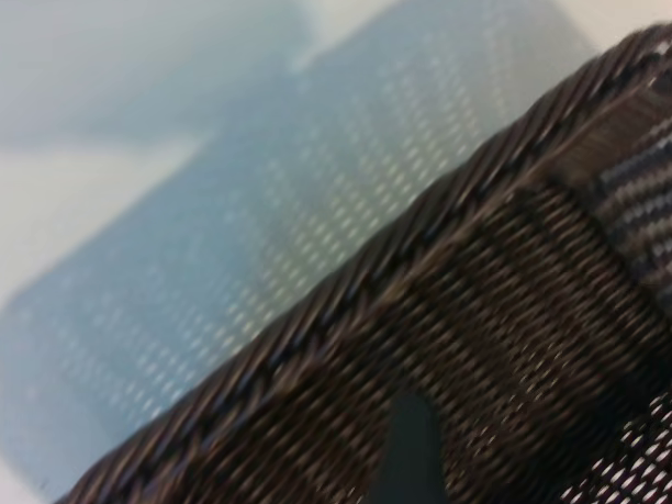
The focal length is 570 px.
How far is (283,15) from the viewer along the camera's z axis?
28.0cm

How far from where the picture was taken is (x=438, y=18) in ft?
0.981

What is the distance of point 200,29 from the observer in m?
0.270

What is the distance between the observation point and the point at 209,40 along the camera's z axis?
0.271 metres

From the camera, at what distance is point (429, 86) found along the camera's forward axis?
0.977 ft

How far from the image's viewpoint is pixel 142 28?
0.264 m

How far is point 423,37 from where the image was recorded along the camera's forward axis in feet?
0.974

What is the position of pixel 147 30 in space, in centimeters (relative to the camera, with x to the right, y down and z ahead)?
(-8.8, -10.3, 26.5)

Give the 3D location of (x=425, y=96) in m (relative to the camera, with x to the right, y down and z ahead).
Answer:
(0.047, -0.082, 0.297)

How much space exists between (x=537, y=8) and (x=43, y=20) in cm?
25.1

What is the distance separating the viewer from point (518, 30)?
12.19 inches

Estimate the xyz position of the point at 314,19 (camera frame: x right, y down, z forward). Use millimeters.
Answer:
(-11, -117, 284)

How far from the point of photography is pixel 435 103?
0.982 feet
